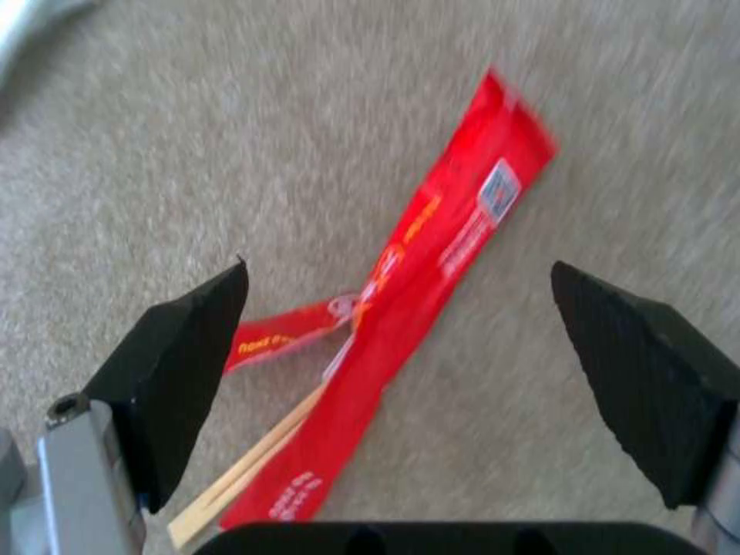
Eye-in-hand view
Input: Based on this photo, what's the distance between pixel column 341, row 244 and pixel column 42, row 301?
(1) 26 centimeters
(2) 13 centimeters
Output: (1) 26 centimeters
Input: Estimate, in the real 3D scene, the distance from pixel column 51, row 129 to pixel column 156, row 198.
(1) 25 centimeters
(2) 14 centimeters
(3) 8 centimeters
Output: (2) 14 centimeters
Input: i need the depth for pixel column 246, row 413
(1) 24 centimeters
(2) 40 centimeters
Output: (1) 24 centimeters
Input: Pixel column 395, row 130 is how far from the camera?
(1) 14 centimeters
(2) 25 centimeters
Output: (2) 25 centimeters
